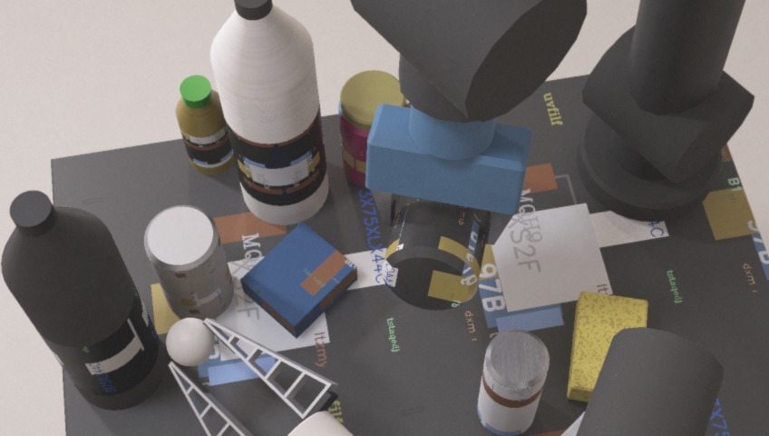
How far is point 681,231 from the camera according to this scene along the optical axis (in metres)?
1.204

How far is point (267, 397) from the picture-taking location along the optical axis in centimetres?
112.8

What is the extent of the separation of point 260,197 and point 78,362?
0.250 meters

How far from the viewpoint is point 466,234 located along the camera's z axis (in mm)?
937

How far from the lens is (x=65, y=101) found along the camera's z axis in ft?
7.423

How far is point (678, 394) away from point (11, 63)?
188.0 cm

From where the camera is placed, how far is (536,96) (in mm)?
1282

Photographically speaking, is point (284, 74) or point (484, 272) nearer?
point (284, 74)

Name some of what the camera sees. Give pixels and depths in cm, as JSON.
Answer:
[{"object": "can", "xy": [511, 381], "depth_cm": 99.0}, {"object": "jar", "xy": [435, 252], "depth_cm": 91.7}]

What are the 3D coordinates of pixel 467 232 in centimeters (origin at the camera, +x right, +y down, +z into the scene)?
(6.4, 1.1, 93.9)

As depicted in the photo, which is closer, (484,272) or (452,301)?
(452,301)

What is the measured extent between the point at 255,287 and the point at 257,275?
1.2cm

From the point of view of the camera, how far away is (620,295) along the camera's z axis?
1.172m

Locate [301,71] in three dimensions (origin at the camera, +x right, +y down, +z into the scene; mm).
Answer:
(-70, -123, 1014)

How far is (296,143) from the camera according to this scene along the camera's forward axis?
42.88 inches

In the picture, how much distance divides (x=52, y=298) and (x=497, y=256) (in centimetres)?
45.9

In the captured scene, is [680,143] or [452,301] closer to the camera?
[452,301]

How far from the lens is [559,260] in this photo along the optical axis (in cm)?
119.1
